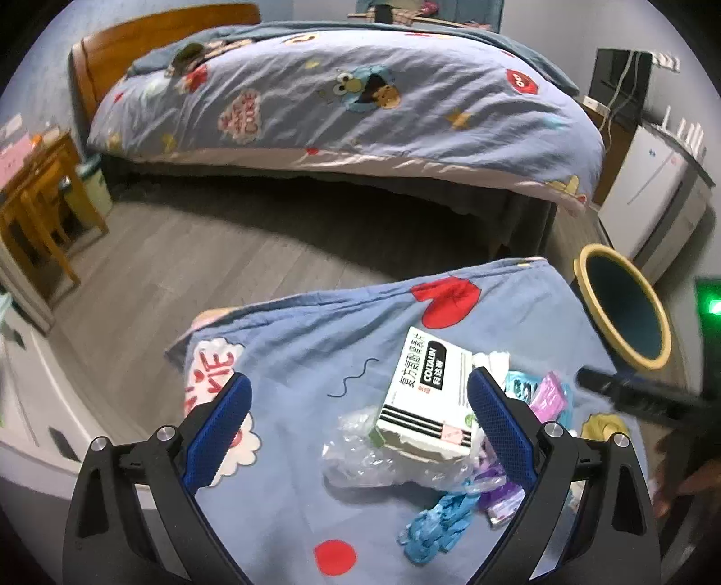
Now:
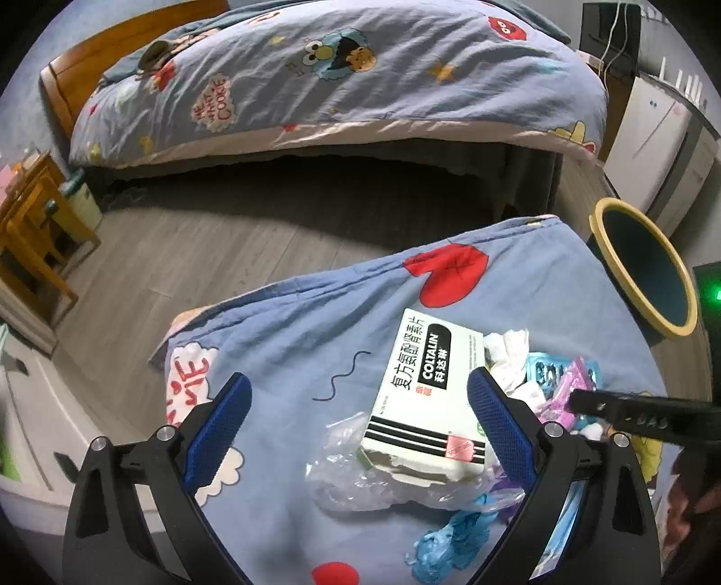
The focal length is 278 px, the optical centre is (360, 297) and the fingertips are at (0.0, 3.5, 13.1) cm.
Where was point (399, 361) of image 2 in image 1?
[405, 366]
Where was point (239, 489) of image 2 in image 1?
[255, 470]
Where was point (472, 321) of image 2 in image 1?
[464, 342]
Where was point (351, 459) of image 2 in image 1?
[365, 439]
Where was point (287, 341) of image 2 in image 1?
[309, 344]
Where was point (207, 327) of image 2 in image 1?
[234, 325]
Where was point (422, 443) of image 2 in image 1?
[423, 428]
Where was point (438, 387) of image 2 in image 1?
[435, 388]
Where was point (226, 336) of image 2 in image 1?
[254, 335]
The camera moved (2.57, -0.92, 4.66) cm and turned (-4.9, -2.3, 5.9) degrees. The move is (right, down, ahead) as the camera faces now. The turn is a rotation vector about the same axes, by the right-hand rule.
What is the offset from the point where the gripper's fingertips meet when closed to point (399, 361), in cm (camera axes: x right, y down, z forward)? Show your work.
In image 1: (405, 366)
Lens distortion: small
With the camera's turn undone = (405, 366) rotated by (4.9, 2.3, -5.9) degrees = (421, 336)
Disparity in y = 336 - 361 = -25 px
Pixels from centre = 336 - 297 = 39 px
Depth = (focal length · move down - pixels from centre · move ahead) / disparity = (278 · (-0.92) - 39 · 4.66) / (-25) = (-255.76 - 181.74) / (-25) = -437.5 / (-25) = 17.5 cm
Right of the camera = (x - centre x) · depth / focal length = (399 - 360) · 17.5 / 278 = 2.5 cm
Down from the camera = (y - centre y) · depth / focal length = (361 - 297) · 17.5 / 278 = 4.0 cm
Offset = (right, down, depth) - fingertips = (2.5, 4.0, 17.5) - (0.0, 3.5, 13.1) = (2.5, 0.5, 4.4) cm
Would the fingertips close on that exact spot? no
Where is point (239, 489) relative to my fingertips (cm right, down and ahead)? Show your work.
In image 1: (255, 470)
Lens distortion: too large to triangulate
Depth by eye ≈ 16.3 cm
Right of the camera ≈ -9.4 cm
Down from the camera ≈ 15.0 cm
Offset = (right, down, depth) - fingertips = (-9.4, 15.0, 16.3) - (0.0, 3.5, 13.1) = (-9.4, 11.5, 3.2) cm
Would the fingertips close on that exact spot? no
